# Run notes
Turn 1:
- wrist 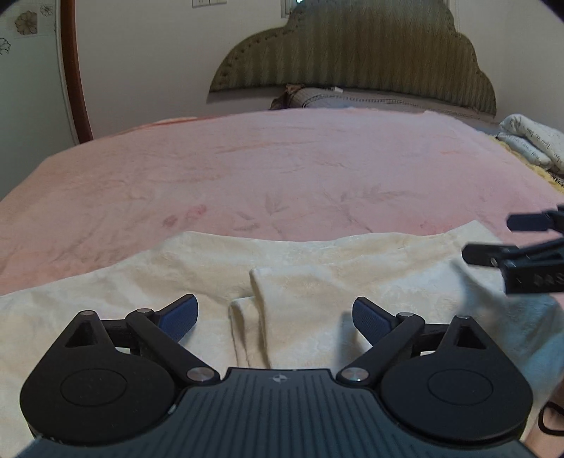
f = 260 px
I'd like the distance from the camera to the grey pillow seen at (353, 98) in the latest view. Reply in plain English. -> Along the camera's viewing axis, the grey pillow seen at (353, 98) in the latest view is 43.2 inches out.
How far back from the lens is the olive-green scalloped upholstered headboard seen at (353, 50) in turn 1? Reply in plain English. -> The camera sees the olive-green scalloped upholstered headboard seen at (353, 50) in turn 1 at a depth of 45.0 inches.
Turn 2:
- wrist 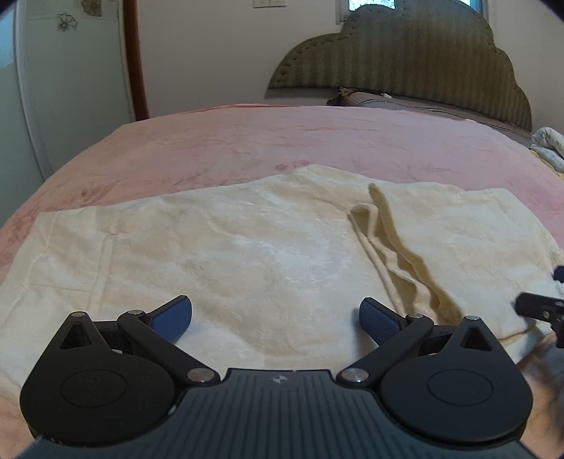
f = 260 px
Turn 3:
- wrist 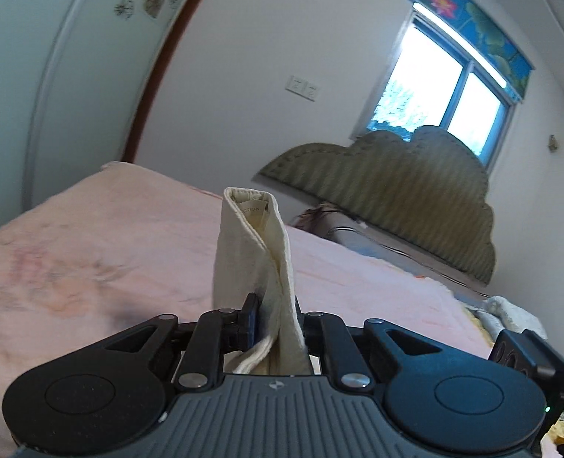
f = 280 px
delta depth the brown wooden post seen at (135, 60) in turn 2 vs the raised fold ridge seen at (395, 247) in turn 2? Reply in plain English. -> The difference in camera distance, the brown wooden post seen at (135, 60) in turn 2 minus the raised fold ridge seen at (395, 247) in turn 2, is 34.3 inches.
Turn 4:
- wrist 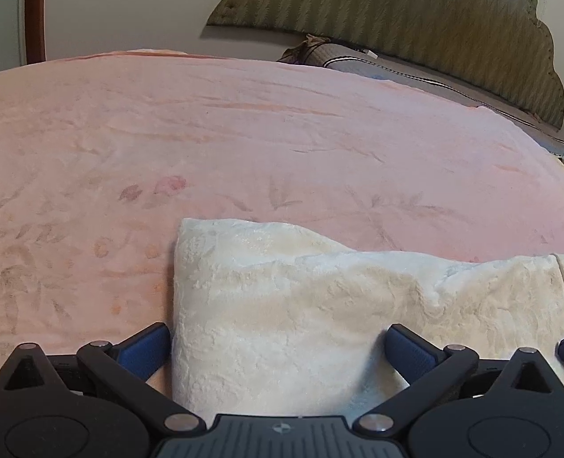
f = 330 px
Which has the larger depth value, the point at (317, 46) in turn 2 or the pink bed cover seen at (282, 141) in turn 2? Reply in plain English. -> Between the point at (317, 46) in turn 2 and the pink bed cover seen at (282, 141) in turn 2, the more distant from the lens is the point at (317, 46) in turn 2.
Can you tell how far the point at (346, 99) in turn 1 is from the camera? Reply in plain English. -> The depth of the point at (346, 99) in turn 1 is 41.5 inches.
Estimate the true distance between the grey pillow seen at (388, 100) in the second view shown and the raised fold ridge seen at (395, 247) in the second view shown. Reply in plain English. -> A straight line from the grey pillow seen at (388, 100) in the second view shown to the raised fold ridge seen at (395, 247) in the second view shown would be 49.0 inches long.
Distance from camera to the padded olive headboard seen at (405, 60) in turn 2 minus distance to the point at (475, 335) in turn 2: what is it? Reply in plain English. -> The padded olive headboard seen at (405, 60) in turn 2 sits deeper in the scene than the point at (475, 335) in turn 2, by 42.8 inches.
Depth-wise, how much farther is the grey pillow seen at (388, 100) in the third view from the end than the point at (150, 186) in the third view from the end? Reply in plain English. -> The difference in camera distance, the grey pillow seen at (388, 100) in the third view from the end minus the point at (150, 186) in the third view from the end, is 32.7 inches.
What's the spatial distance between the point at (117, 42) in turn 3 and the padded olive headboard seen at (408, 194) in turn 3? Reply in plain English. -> The point at (117, 42) in turn 3 and the padded olive headboard seen at (408, 194) in turn 3 are 69.0 inches apart.
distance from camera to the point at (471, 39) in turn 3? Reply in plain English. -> In camera coordinates, the point at (471, 39) in turn 3 has a depth of 55.4 inches.
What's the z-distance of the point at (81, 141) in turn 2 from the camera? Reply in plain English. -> Looking through the camera, the point at (81, 141) in turn 2 is about 31.3 inches away.
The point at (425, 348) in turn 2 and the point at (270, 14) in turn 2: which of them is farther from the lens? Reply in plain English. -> Of the two, the point at (425, 348) in turn 2 and the point at (270, 14) in turn 2, the farther is the point at (270, 14) in turn 2.
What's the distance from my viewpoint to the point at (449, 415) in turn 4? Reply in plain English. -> The point at (449, 415) in turn 4 is at a depth of 2.3 inches.
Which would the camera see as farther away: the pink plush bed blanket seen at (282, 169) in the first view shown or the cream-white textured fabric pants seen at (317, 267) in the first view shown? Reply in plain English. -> Measured from the camera, the farther of the pink plush bed blanket seen at (282, 169) in the first view shown and the cream-white textured fabric pants seen at (317, 267) in the first view shown is the pink plush bed blanket.
